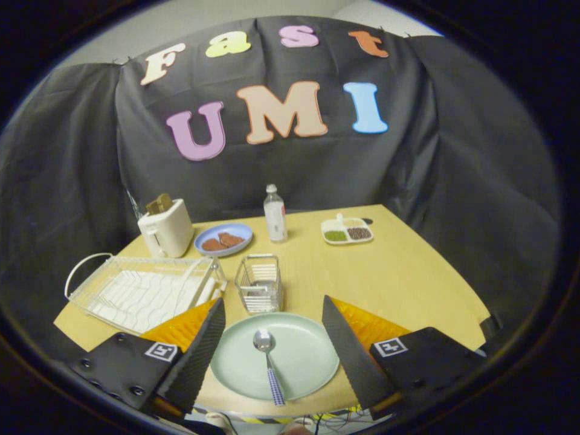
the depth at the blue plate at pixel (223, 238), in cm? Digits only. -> 62.4
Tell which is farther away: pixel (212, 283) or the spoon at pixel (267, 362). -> pixel (212, 283)
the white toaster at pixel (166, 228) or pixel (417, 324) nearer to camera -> pixel (417, 324)
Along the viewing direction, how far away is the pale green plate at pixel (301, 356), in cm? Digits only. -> 23.8
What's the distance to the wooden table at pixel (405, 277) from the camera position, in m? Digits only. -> 0.395
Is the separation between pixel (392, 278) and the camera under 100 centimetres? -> Yes
